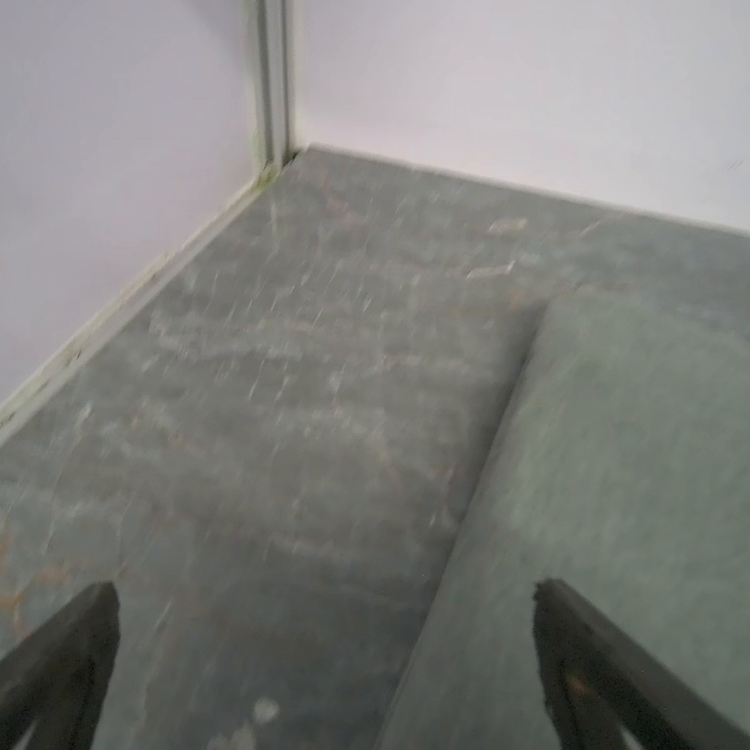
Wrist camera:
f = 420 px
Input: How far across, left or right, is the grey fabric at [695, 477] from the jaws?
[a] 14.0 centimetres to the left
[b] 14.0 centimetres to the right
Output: b
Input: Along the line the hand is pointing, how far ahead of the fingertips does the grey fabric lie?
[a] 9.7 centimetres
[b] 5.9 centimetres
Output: b
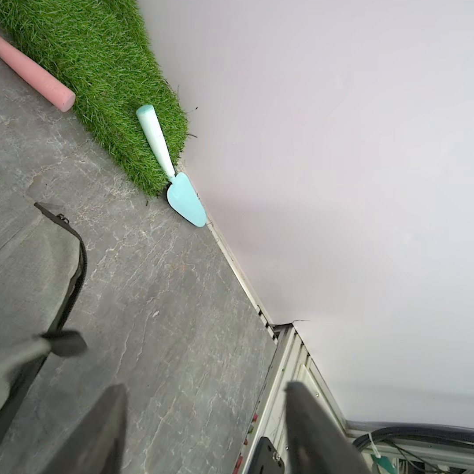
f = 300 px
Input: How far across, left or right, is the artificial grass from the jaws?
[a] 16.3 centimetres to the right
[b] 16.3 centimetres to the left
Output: b
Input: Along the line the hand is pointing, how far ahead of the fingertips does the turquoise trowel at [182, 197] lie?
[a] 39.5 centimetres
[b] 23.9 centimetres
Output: a
